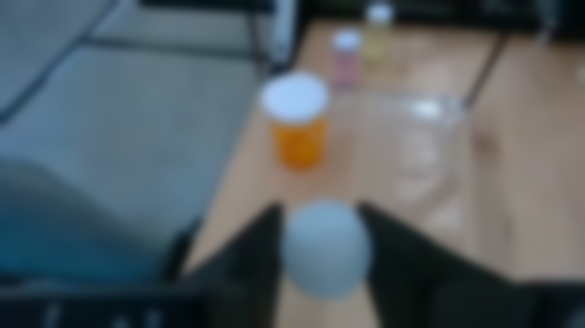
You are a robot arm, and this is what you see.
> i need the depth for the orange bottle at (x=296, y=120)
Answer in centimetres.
Maybe 20.8cm.
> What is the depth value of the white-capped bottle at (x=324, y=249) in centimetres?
8.7cm.
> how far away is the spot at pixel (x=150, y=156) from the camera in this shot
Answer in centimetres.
Approximately 139.4cm.
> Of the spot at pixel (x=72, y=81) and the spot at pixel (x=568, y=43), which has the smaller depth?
I'd say the spot at pixel (x=568, y=43).
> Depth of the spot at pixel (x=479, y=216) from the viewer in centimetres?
Approximately 27.1cm.
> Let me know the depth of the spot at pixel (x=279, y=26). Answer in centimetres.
40.9cm or so.
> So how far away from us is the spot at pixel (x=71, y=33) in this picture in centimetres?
That's 218.9cm.
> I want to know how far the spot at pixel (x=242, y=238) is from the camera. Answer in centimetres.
Close to 7.5cm.
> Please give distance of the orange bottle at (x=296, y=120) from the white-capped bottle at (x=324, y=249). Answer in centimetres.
About 13.2cm, straight-line.
